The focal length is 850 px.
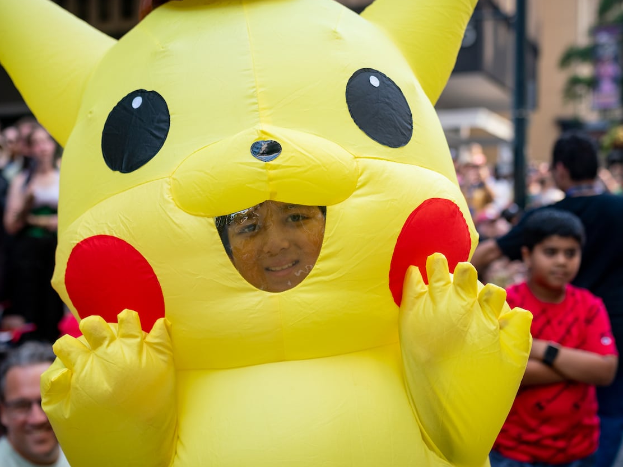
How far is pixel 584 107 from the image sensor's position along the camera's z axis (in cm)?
5025

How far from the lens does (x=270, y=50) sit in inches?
91.0

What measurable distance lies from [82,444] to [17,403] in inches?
42.3

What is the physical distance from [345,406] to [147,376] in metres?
0.50

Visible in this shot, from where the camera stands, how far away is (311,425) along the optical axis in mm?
2087

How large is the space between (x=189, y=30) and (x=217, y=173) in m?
0.53

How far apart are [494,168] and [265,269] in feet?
62.2

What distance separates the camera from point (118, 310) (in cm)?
223

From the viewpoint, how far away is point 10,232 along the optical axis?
621cm

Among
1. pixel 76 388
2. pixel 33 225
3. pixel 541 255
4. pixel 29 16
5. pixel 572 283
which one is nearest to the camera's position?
pixel 76 388

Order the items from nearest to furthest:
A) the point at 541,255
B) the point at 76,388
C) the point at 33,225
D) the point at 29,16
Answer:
the point at 76,388, the point at 29,16, the point at 541,255, the point at 33,225

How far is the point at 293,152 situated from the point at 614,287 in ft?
8.25

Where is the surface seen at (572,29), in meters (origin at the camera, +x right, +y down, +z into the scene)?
(13.00, -10.16, 43.05)

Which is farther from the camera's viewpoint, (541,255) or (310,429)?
(541,255)

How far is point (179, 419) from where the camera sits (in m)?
2.19

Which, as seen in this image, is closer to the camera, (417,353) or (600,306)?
(417,353)

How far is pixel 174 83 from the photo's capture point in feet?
7.55

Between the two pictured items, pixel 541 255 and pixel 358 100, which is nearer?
pixel 358 100

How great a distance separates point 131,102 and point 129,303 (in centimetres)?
56

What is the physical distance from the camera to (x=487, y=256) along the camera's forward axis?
3.97 m

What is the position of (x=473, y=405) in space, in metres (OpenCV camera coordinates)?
(0.41, 0.43, 2.14)

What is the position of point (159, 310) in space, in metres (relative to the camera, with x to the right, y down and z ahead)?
(-0.40, 0.20, 2.21)

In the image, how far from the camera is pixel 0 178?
270 inches
